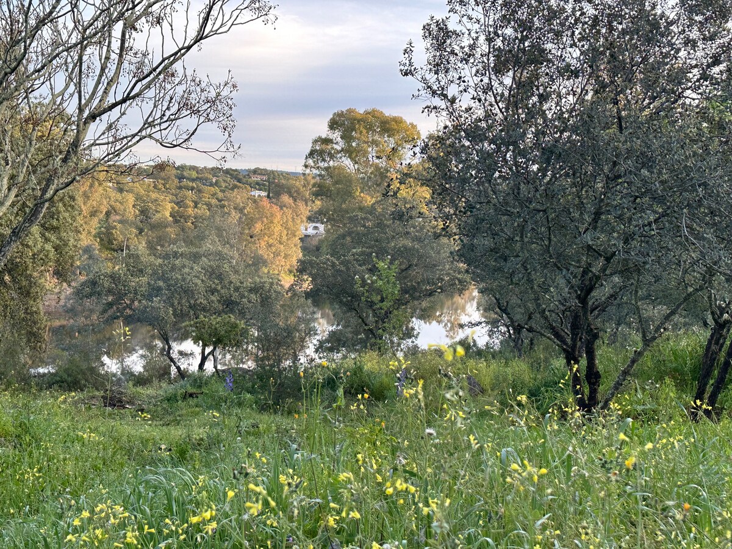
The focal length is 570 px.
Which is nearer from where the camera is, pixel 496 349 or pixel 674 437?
pixel 674 437

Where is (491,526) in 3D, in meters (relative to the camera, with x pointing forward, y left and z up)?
(1.85, -0.41, -0.81)

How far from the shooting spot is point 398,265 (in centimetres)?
1784

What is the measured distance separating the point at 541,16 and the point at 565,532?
15.8 ft

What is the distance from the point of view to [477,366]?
360 inches

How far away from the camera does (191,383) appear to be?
41.7ft

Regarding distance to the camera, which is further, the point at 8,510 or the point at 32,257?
the point at 32,257

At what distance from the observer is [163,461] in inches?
174

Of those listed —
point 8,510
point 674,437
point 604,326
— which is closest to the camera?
point 674,437

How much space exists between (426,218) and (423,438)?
4.25 metres

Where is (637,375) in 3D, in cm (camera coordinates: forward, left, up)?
(674, -320, -119)

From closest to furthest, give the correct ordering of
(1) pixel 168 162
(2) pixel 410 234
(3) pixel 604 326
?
(1) pixel 168 162 → (3) pixel 604 326 → (2) pixel 410 234

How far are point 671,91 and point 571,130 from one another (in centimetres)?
85

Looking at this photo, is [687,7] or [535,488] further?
[687,7]

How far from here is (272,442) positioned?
3.77 metres

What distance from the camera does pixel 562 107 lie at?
5.05 m

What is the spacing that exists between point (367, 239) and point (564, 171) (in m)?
14.4

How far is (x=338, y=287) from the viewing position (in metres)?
17.8

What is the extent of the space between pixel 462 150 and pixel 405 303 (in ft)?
42.7

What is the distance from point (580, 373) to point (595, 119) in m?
2.71

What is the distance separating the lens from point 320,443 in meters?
3.32

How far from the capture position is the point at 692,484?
1.99 meters

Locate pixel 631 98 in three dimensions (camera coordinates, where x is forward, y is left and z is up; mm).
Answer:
(4922, -2289, 1517)
